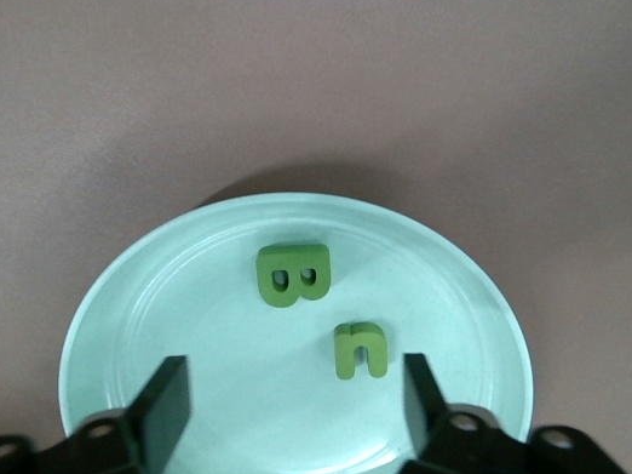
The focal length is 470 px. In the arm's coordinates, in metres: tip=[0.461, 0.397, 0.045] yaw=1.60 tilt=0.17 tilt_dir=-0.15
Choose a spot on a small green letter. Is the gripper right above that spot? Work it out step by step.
Small green letter: at (363, 335)
Spot straight below the gripper: (304, 304)
Gap right in the picture ≈ 0.026 m
Gap up in the picture ≈ -0.013 m
Picture right, in the arm's axes = (cos(yaw), sin(yaw)) = (cos(1.60), sin(1.60)) = (-0.029, 1.000)
Picture up, in the arm's axes = (-sin(yaw), cos(yaw)) = (-1.000, -0.029)
Move = gap right * picture right + gap up * picture up = 0.026 * (-0.029, 1.000) + (-0.013) * (-1.000, -0.029) = (0.012, 0.026) m
Goal = tip + move = (0.461, 0.397) + (0.012, 0.026) = (0.473, 0.423) m
Distance to move = sqrt(0.012^2 + 0.026^2) = 0.029 m
Lined up (within 0.02 m)? 0.029 >= 0.02, so no
